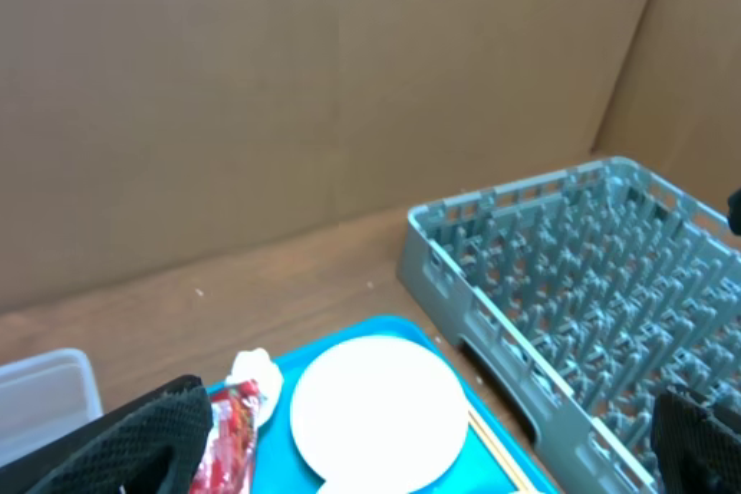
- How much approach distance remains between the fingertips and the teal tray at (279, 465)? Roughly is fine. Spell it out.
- twenty-four centimetres
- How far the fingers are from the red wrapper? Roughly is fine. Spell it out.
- forty-two centimetres
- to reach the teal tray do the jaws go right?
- no
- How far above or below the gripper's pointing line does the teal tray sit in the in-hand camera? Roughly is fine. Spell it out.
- down thirty-three centimetres
